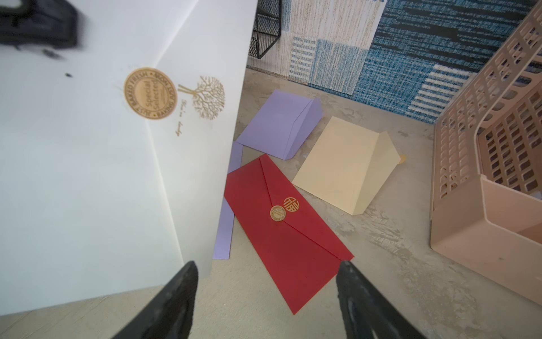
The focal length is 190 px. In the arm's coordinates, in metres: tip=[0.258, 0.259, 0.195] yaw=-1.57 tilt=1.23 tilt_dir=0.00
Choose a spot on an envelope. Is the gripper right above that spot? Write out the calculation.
Envelope: pixel (87, 182)
Where the gripper would land: (265, 327)
Offset right in the image ≈ -0.095 m
Offset up in the image ≈ 0.033 m
Image right, in the arm's axes = (cos(yaw), sin(yaw)) = (cos(-1.57), sin(-1.57)) = (0.001, -1.000)
Image up, in the arm's axes = (-sin(yaw), cos(yaw)) = (1.000, 0.001)
Move = offset right * image right + offset up * image up = -0.095 * (0.001, -1.000) + 0.033 * (1.000, 0.001) = (0.033, 0.095) m
New position = tip + move = (0.258, 0.259) + (0.033, 0.095) = (0.291, 0.354) m
Length of the move = sqrt(0.033^2 + 0.095^2) = 0.101 m
Lined up (within 0.02 m)? 0.101 >= 0.02, so no
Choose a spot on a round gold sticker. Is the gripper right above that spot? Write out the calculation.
Round gold sticker: pixel (150, 93)
Where the gripper would land: (265, 327)
Offset right in the image ≈ -0.069 m
Offset up in the image ≈ 0.072 m
Image right, in the arm's axes = (cos(yaw), sin(yaw)) = (cos(-1.57), sin(-1.57)) = (0.001, -1.000)
Image up, in the arm's axes = (-sin(yaw), cos(yaw)) = (1.000, 0.001)
Move = offset right * image right + offset up * image up = -0.069 * (0.001, -1.000) + 0.072 * (1.000, 0.001) = (0.072, 0.069) m
New position = tip + move = (0.258, 0.259) + (0.072, 0.069) = (0.330, 0.328) m
Length of the move = sqrt(0.072^2 + 0.069^2) = 0.100 m
Lined up (within 0.02 m)? 0.100 >= 0.02, so no
